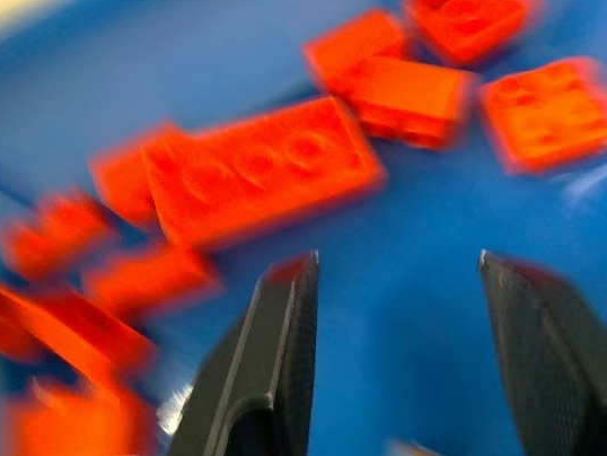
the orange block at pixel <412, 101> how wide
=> 1.0 inches
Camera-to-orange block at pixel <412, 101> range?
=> 5.5 inches
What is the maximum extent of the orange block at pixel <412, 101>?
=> 1.6 inches
